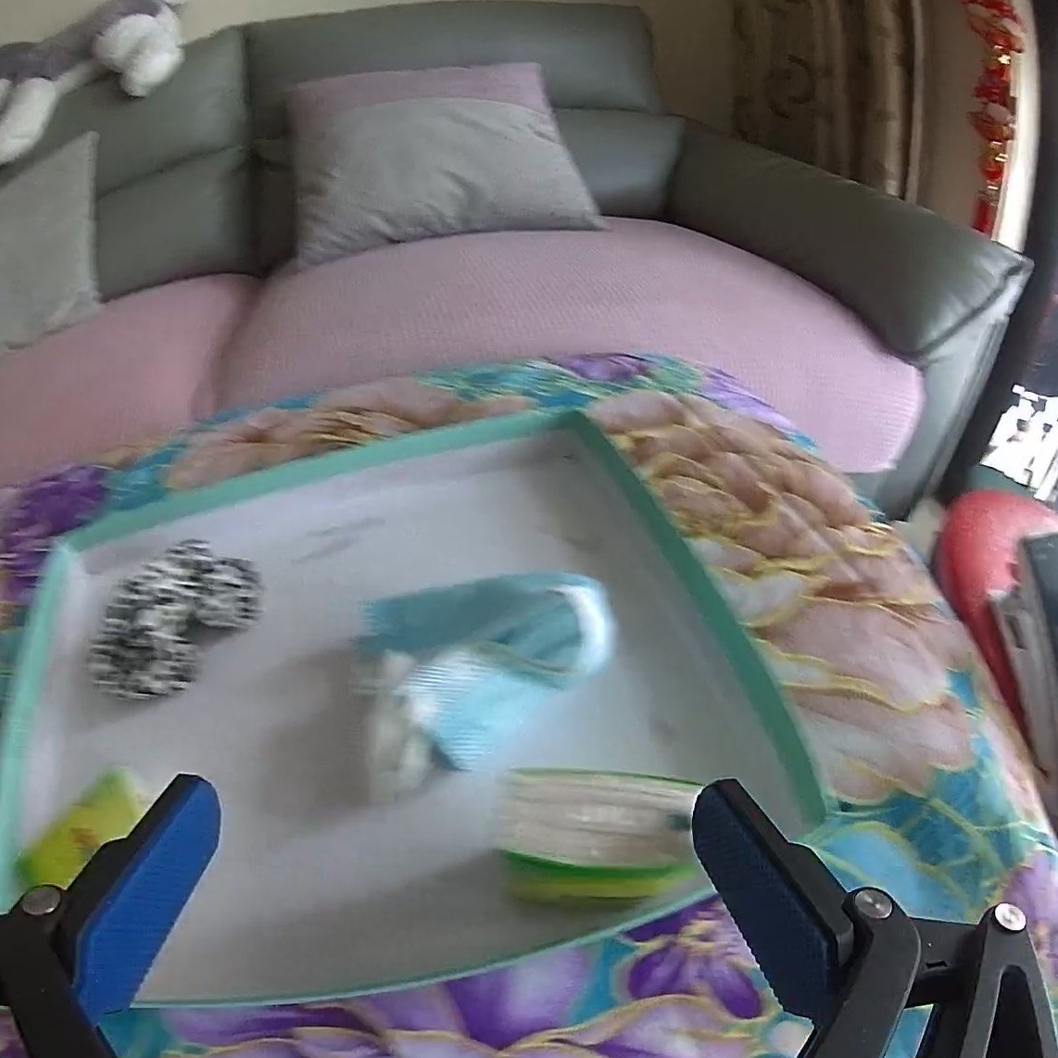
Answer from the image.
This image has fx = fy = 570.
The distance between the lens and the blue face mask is 16.8 centimetres.
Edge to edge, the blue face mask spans 6.9 centimetres.
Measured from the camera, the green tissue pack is 16.0 centimetres away.
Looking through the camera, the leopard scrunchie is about 20.7 centimetres away.
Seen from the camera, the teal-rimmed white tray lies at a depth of 20.8 centimetres.
